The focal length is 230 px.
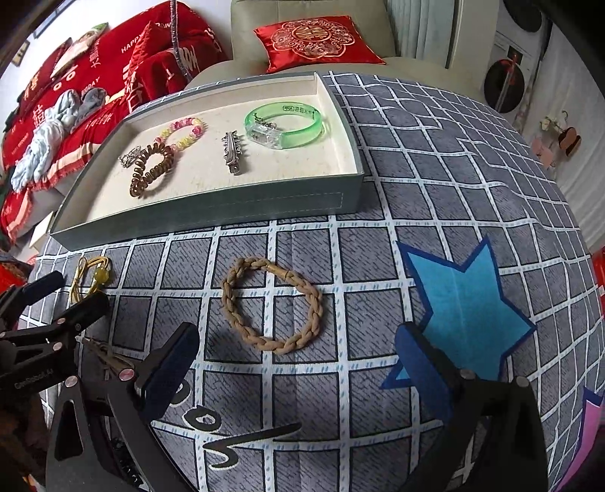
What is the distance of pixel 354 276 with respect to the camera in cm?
13.1

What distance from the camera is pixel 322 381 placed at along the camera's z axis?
0.346ft

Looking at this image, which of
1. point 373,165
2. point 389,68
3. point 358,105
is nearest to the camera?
point 373,165

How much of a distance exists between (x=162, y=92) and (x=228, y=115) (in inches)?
26.13

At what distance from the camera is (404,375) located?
0.10m

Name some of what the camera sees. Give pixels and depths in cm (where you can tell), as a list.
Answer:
- grey tray (204, 211): 13.9 cm
- braided tan bracelet (272, 304)

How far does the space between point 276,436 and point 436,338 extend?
0.10 m

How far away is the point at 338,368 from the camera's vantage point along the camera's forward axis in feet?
0.35

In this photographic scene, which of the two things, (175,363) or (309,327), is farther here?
(309,327)

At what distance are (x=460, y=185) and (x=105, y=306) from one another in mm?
306

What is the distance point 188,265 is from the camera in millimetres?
142

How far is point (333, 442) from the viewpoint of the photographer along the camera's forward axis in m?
0.09

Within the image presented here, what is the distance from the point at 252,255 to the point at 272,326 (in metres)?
0.05

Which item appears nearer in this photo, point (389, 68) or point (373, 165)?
point (373, 165)

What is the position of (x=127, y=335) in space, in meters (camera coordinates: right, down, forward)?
(-0.114, 0.052, 0.121)

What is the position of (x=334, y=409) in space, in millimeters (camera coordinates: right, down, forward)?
(19, 75, 98)

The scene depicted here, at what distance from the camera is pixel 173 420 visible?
96 mm

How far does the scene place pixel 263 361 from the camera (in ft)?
0.37
